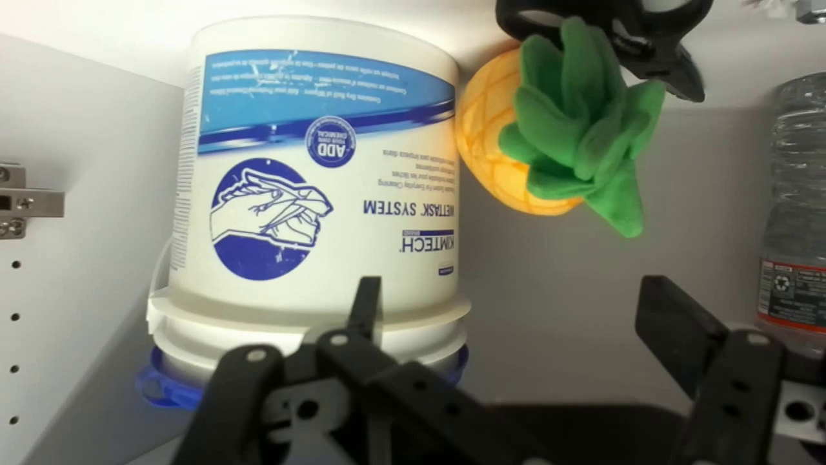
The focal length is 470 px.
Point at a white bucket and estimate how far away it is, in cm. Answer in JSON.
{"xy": [335, 186], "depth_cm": 21.7}
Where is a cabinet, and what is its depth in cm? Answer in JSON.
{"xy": [83, 129], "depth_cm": 30.6}
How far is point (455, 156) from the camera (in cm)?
26.3
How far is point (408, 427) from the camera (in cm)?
8.5
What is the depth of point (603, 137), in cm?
15.0
